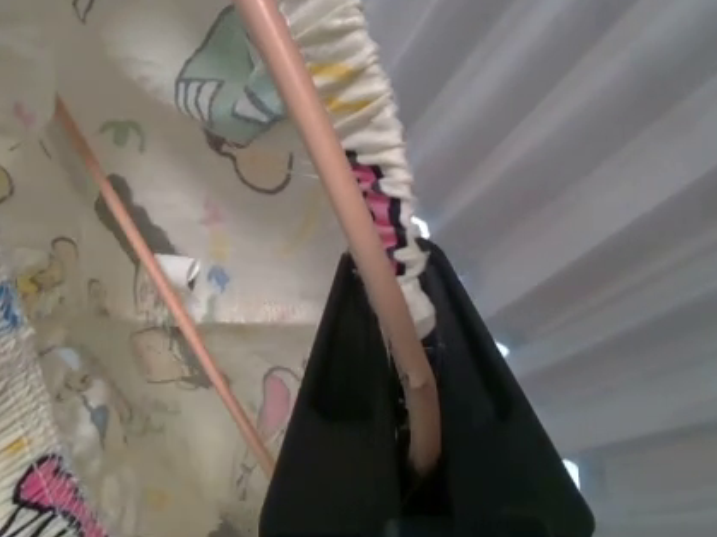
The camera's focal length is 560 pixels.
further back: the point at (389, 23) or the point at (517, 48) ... The point at (389, 23)
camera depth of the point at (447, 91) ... 1346 millimeters
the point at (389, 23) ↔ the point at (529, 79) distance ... 436 millimeters
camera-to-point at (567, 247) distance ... 1228 millimeters
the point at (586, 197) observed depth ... 1155 millimeters
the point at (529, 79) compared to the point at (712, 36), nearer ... The point at (712, 36)
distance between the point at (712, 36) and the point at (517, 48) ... 368 millimeters
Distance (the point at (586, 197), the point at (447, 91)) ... 426 millimeters
